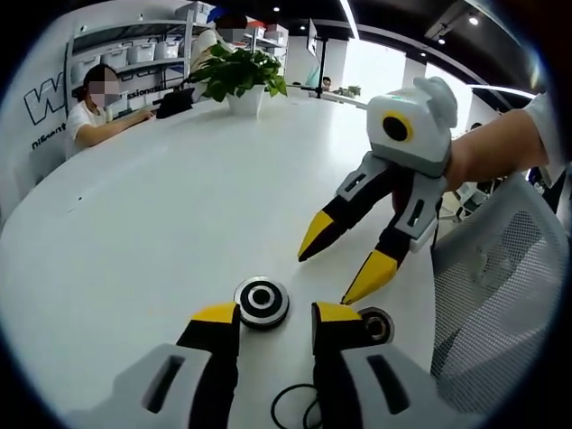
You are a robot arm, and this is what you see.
Query: How far is the spot at (236, 181) from me, looking through this camera?
Result: 28.6 centimetres
Query: I need to know: is the spot at (297, 380) nearer the camera than the spot at (319, 103) is? Write 1 for yes and 0 for no.
Result: 1
Query: What's the depth to the spot at (204, 109)?
Result: 78.2 centimetres
Query: Need depth of the spot at (233, 167) from the camera.
Result: 32.1 centimetres
